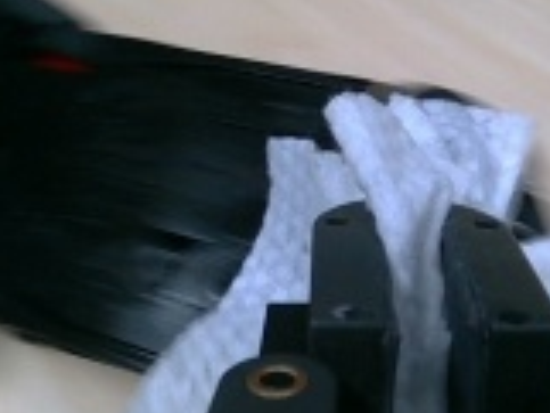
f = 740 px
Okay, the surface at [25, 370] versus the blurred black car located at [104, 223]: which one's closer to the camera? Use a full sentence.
Between the blurred black car located at [104, 223] and the surface at [25, 370], the nearer to the camera turns out to be the blurred black car located at [104, 223].
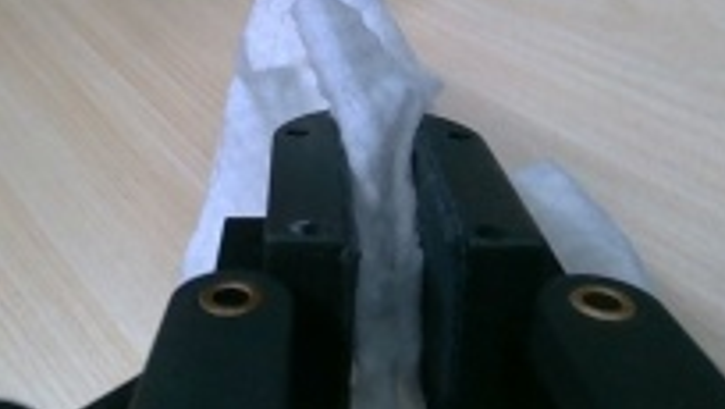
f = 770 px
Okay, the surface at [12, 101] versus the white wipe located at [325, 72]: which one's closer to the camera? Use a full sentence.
Between the white wipe located at [325, 72] and the surface at [12, 101], the nearer to the camera turns out to be the white wipe located at [325, 72].
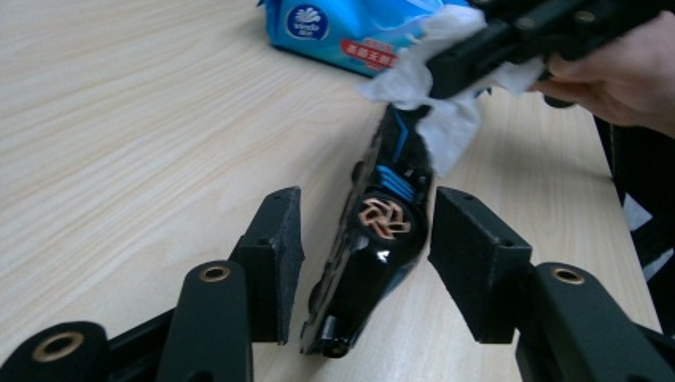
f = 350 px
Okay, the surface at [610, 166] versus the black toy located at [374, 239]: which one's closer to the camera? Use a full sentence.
Between the black toy located at [374, 239] and the surface at [610, 166], the nearer to the camera turns out to be the black toy located at [374, 239].
